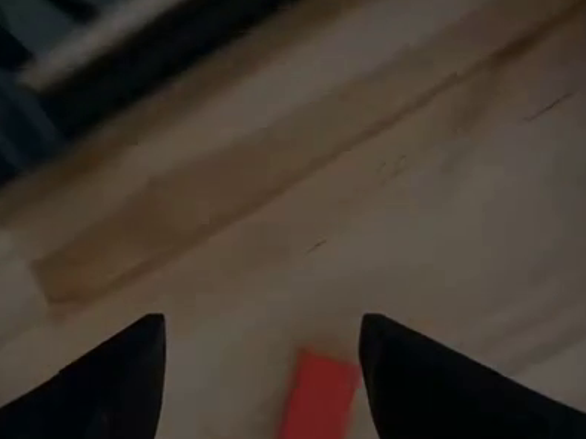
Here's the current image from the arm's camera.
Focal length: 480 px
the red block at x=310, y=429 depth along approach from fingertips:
2.6 inches
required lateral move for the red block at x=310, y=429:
right
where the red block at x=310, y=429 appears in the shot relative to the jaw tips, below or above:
below
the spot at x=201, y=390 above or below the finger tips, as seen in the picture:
below
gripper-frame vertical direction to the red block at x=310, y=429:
down
